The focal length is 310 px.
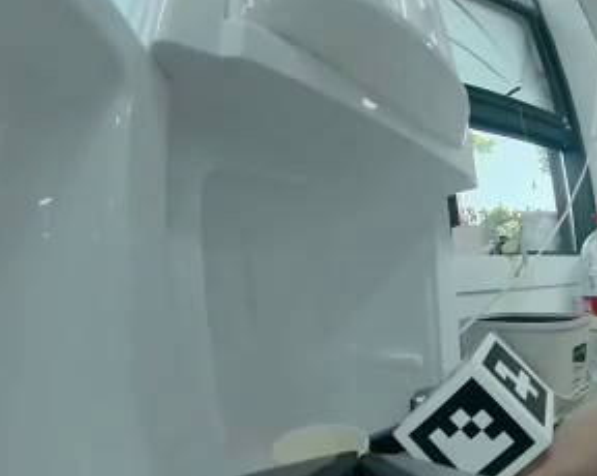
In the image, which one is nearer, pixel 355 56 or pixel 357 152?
pixel 355 56

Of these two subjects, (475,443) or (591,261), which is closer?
(475,443)

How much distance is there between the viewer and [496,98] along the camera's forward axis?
1.220 m

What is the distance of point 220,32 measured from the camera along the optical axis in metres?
0.134

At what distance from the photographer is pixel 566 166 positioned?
1349 millimetres

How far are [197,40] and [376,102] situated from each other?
112 mm

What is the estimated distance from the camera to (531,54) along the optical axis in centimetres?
140.9

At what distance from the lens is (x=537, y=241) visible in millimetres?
1241

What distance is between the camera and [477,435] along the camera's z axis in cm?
12.5

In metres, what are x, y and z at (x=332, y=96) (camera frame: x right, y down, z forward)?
(0.017, -0.077, 0.167)

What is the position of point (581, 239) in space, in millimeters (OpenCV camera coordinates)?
(1445, -60, 1242)

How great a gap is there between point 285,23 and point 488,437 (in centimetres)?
23.6

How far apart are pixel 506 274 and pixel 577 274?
0.349m

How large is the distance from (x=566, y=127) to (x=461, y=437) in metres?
1.908

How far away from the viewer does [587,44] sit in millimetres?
1167

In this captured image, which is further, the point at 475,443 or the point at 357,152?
the point at 357,152

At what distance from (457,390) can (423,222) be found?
0.698ft

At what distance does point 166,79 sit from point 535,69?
204.1 cm

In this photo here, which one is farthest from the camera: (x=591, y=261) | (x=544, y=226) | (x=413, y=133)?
(x=544, y=226)

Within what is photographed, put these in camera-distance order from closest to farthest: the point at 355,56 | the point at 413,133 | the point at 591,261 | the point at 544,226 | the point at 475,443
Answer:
the point at 475,443
the point at 355,56
the point at 413,133
the point at 591,261
the point at 544,226

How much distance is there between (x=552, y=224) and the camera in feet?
4.193

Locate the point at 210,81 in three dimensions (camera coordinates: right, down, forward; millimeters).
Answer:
(-42, -73, 144)

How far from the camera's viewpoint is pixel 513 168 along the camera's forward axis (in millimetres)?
1282
